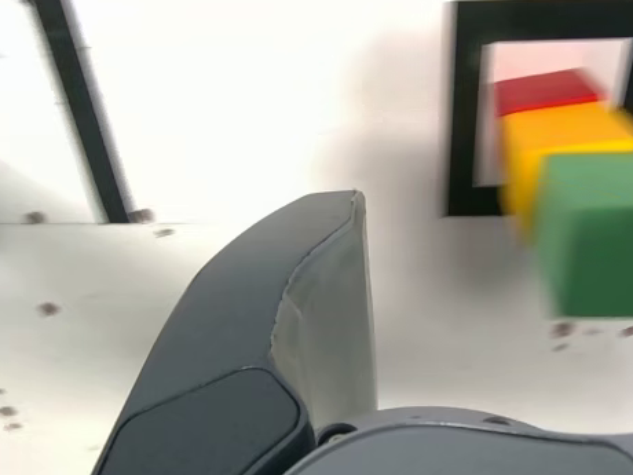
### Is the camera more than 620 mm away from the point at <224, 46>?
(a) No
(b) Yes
a

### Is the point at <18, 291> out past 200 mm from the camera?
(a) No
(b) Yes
b

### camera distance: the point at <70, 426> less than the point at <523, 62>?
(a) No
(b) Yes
a

